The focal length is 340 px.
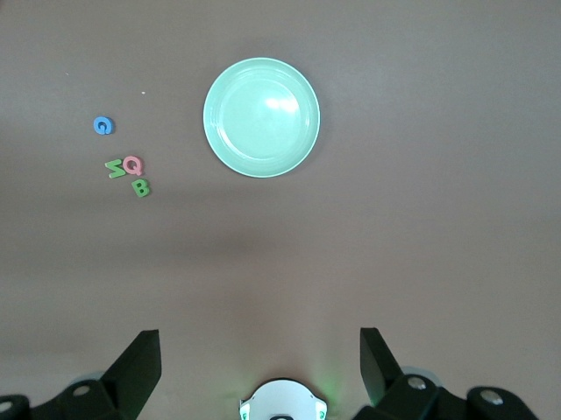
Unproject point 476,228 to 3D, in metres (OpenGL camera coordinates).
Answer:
(0.370, -0.033, -0.642)

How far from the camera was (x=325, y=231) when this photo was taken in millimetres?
647

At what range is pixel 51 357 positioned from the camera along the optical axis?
71.8 centimetres

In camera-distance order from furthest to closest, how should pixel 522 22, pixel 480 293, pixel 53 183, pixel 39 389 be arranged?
pixel 39 389 > pixel 480 293 > pixel 53 183 > pixel 522 22

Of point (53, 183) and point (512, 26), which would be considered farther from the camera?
point (53, 183)

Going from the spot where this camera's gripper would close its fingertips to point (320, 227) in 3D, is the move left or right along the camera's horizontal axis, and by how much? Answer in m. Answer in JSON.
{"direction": "right", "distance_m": 0.083}

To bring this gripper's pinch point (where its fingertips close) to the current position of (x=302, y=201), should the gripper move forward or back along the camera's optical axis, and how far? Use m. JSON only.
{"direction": "forward", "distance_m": 0.470}

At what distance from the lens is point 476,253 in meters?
0.654

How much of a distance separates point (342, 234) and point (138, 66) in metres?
0.471

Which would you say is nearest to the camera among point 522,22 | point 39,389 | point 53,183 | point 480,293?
point 522,22

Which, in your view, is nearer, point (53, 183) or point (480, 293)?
point (53, 183)

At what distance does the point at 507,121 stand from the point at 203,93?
21.17 inches

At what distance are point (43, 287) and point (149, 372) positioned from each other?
69.8 cm

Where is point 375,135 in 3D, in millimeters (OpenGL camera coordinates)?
(166, 136, -604)

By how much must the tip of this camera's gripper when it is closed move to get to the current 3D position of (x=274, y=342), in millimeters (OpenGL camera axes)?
(-5, -213, -539)

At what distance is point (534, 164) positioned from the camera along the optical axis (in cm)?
61.3

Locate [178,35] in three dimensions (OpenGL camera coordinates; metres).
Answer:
(-0.176, 0.298, -0.569)

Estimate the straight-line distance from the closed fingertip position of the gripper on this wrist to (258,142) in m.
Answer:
0.479

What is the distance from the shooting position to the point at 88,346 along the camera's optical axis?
711 mm

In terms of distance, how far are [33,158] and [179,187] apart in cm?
27.3

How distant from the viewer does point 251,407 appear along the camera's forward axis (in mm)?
706

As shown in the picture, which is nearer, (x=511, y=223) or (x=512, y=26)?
(x=512, y=26)

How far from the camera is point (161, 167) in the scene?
2.038ft

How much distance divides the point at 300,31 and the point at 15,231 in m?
0.653

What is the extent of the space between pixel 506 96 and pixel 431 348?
508 millimetres

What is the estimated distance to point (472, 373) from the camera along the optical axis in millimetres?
716

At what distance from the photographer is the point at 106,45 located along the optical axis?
1.882 ft
